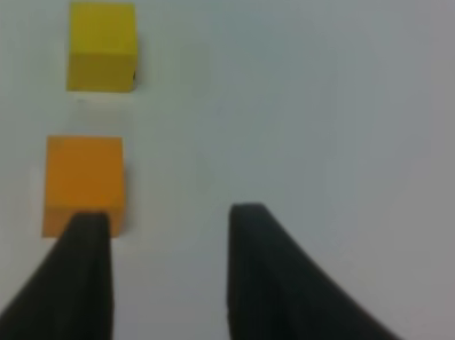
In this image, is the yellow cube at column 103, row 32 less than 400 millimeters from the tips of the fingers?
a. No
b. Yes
b. Yes

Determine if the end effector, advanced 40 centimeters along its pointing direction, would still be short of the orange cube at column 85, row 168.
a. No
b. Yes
a. No

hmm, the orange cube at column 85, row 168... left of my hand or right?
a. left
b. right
a. left

